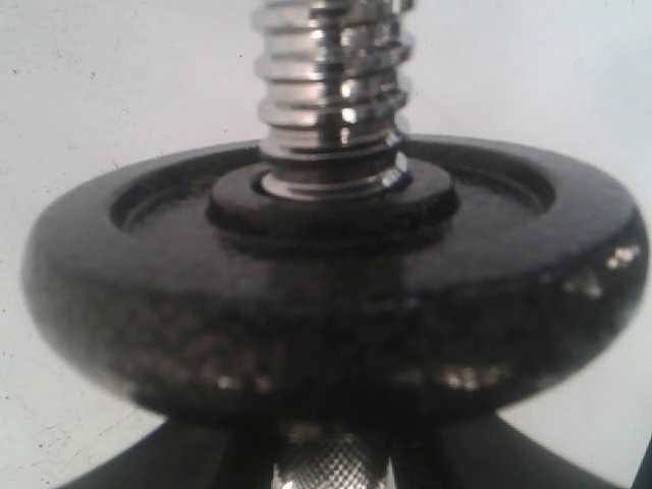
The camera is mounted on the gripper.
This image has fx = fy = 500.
Camera-to-pixel x=19, y=431 range? (in millimeters) approximately 158mm
Ranking pixel x=559, y=411 and pixel x=121, y=45 by distance from the camera, which comes out farther? pixel x=559, y=411
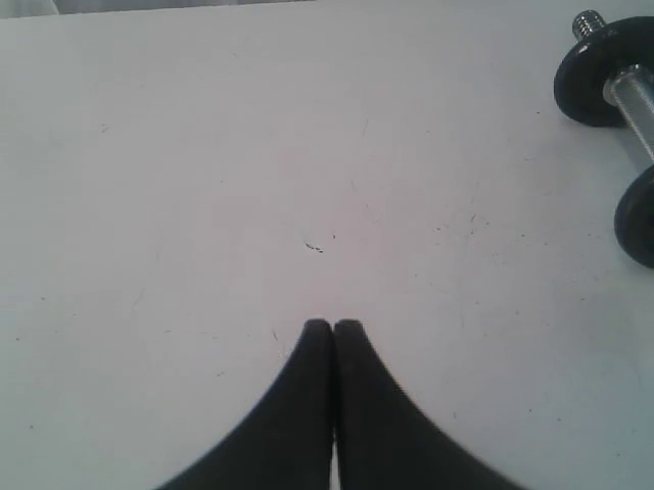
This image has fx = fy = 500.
Camera-to-pixel x=203, y=372 range? (in millimeters) approximately 249mm
Ranking pixel x=186, y=75 and pixel x=442, y=124 by distance from the camera, which comes out farther? pixel x=186, y=75
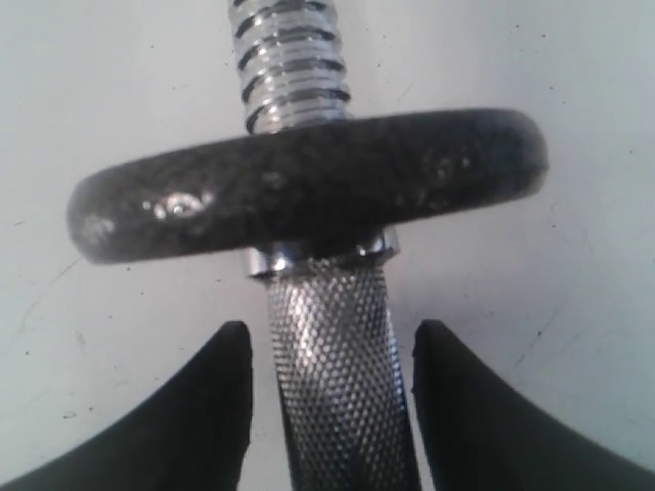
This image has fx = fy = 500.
Camera-to-pixel x=142, y=30 range? (in millimeters) approximately 167mm
Ranking pixel x=96, y=294 and pixel x=562, y=177 by distance from the camera, which comes out farther? pixel x=562, y=177
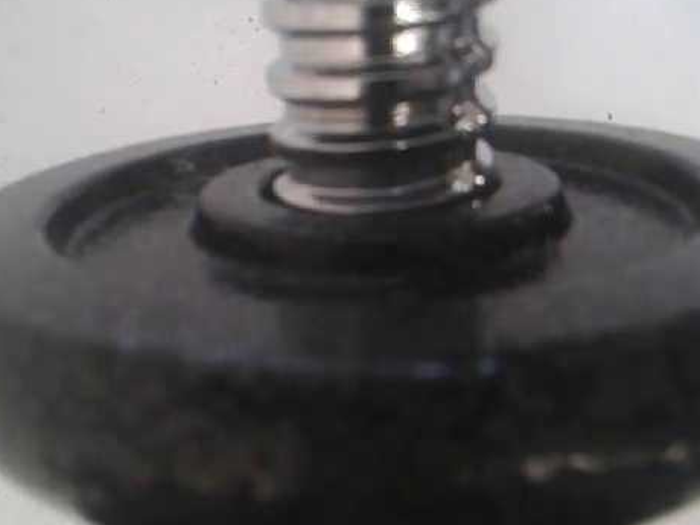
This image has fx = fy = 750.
Camera-to-pixel x=635, y=69 range? (in millimeters) approximately 229mm
Ranking pixel x=534, y=90 and pixel x=130, y=55 by distance from the camera, which comes out farther? pixel x=534, y=90
